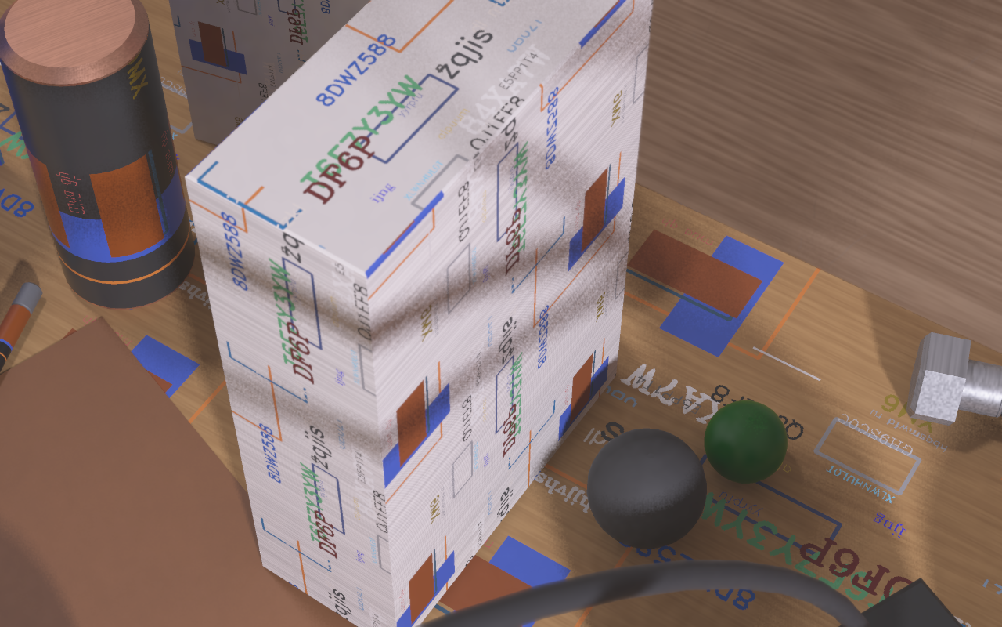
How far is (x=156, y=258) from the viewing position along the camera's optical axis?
69.5 cm

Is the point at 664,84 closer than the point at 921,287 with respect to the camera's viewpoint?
No

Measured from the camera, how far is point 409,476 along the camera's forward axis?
0.55 metres

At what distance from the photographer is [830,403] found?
69.1cm

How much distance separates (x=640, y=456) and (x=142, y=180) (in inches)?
8.22

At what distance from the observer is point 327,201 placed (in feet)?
1.55

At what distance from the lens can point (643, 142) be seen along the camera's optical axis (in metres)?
1.75

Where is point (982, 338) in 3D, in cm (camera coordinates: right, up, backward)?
(43.2, -2.3, -161.1)

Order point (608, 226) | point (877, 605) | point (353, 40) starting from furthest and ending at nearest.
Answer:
1. point (608, 226)
2. point (877, 605)
3. point (353, 40)

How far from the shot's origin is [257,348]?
0.52 meters

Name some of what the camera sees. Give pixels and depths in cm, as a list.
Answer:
- can (99,146): 63.7 cm

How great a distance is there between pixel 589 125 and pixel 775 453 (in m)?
0.17

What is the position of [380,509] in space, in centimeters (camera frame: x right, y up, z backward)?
(-3.7, -6.0, -55.1)

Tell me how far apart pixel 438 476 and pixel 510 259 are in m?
0.08

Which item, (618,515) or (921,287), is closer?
(618,515)

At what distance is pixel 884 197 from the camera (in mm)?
1712

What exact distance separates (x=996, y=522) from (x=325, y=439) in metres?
0.27

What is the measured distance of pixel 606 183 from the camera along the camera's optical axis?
582 mm
